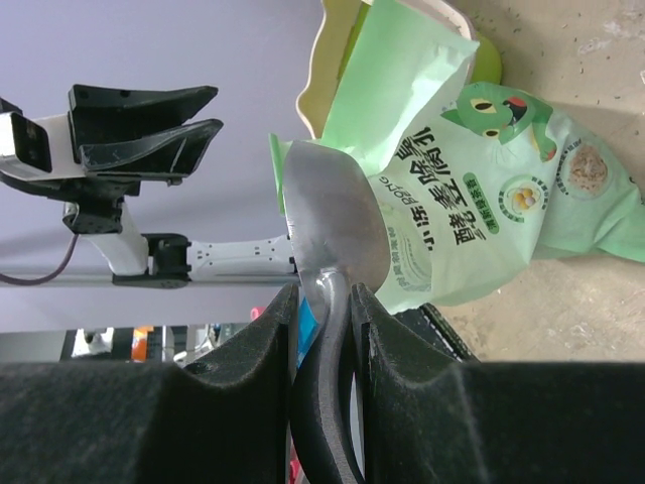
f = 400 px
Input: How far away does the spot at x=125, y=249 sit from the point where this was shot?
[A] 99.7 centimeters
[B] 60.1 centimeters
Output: B
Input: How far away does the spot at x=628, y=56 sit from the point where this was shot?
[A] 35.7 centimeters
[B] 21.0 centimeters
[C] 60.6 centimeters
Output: A
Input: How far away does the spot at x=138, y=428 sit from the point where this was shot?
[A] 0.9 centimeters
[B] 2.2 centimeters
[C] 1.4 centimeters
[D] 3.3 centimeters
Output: D
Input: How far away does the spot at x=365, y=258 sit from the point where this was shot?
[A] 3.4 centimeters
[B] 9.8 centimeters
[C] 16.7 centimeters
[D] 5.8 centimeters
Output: C
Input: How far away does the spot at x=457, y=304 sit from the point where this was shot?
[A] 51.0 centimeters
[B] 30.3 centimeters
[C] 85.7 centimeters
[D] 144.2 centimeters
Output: B
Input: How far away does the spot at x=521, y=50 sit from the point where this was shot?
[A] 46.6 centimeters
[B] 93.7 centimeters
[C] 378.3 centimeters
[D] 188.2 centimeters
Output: A
